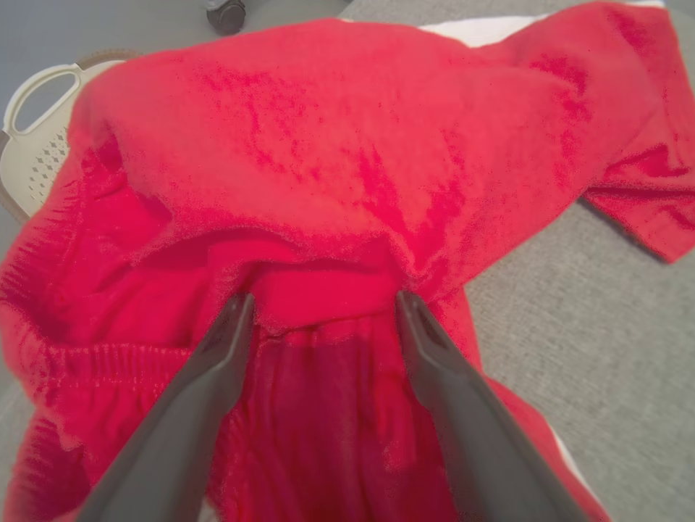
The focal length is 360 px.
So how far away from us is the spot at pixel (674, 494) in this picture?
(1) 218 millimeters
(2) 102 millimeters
2
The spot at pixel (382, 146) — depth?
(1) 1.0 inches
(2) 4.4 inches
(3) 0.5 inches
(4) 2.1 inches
2
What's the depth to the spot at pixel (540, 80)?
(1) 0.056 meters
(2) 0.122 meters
2
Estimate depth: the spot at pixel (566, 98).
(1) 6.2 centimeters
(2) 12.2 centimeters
2
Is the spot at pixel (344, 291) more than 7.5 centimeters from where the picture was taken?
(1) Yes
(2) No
1
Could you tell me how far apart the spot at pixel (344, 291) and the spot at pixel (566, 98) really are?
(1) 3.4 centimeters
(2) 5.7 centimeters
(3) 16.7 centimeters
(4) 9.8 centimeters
4
